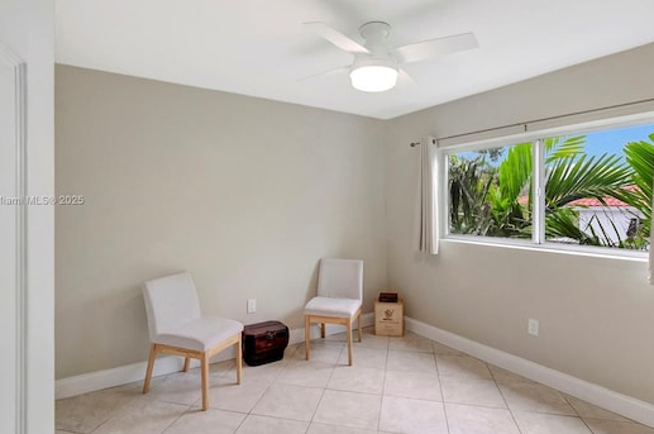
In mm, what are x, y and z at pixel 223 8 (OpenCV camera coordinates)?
(-526, -1059, 1783)

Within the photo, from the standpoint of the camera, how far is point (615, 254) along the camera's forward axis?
250cm

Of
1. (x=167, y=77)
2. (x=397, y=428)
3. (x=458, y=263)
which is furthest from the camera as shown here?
(x=458, y=263)

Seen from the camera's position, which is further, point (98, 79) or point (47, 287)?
point (98, 79)

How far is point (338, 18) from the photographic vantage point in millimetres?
1865

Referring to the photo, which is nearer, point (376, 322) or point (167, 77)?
point (167, 77)

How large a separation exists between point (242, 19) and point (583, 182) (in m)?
2.66

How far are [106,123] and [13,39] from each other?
249 centimetres

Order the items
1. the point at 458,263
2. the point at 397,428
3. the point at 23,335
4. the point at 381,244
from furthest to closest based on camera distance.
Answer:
the point at 381,244, the point at 458,263, the point at 397,428, the point at 23,335

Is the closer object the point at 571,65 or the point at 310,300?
the point at 571,65

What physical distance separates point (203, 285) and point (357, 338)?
163 cm

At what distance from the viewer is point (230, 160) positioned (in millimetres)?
3197

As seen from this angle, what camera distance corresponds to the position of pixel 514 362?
9.79ft

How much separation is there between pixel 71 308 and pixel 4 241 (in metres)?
2.56

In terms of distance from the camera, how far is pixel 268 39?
6.95 ft

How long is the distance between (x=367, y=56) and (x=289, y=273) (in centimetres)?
227

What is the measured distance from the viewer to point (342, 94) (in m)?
3.22

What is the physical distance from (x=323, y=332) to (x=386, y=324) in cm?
66

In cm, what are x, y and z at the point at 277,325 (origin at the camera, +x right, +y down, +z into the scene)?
(-44, 96, 325)

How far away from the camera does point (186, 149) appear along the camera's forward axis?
2.98m

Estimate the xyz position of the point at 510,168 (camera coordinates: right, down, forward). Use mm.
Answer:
(1623, -430, 3187)

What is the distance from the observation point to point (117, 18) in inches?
74.3

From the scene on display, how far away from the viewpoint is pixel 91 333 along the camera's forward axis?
105 inches
